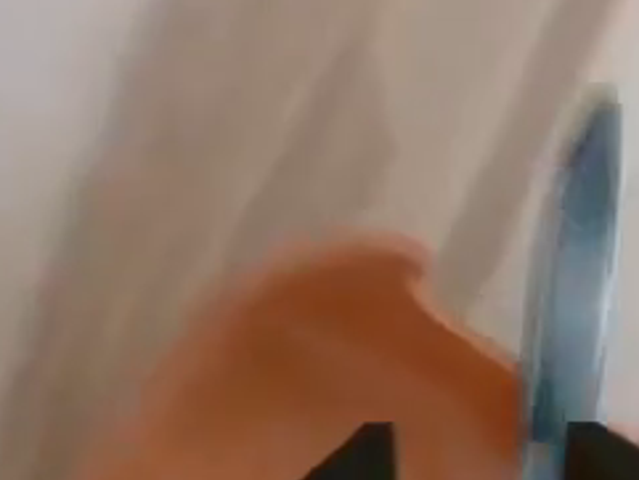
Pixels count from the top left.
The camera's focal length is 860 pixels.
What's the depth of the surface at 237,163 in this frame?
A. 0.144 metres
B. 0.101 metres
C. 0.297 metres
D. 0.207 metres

D

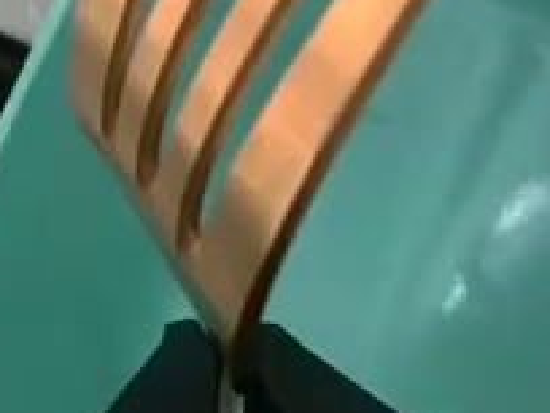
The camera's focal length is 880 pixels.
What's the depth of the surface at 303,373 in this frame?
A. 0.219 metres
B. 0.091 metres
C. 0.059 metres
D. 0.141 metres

B

